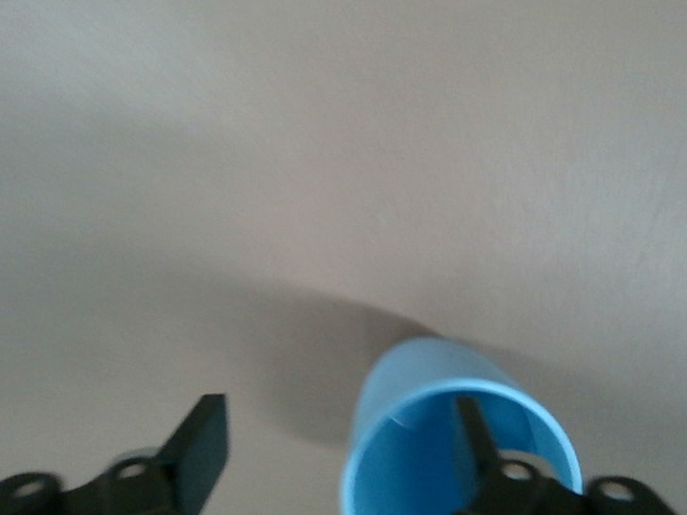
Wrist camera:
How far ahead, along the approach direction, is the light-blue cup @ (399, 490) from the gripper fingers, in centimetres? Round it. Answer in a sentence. Along the gripper's pointing direction, the light-blue cup @ (399, 490) lies ahead of the fingertips by 3 cm.
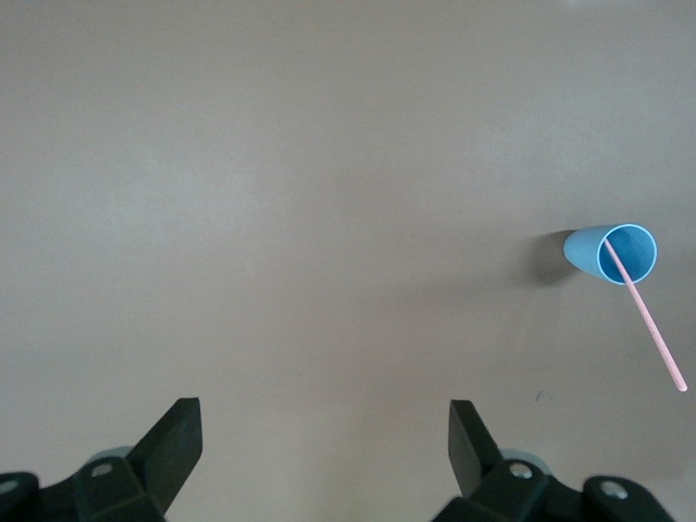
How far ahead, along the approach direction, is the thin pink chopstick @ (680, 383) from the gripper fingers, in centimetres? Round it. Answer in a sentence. Along the gripper's pointing direction, the thin pink chopstick @ (680, 383) lies ahead of the fingertips by 26 cm.
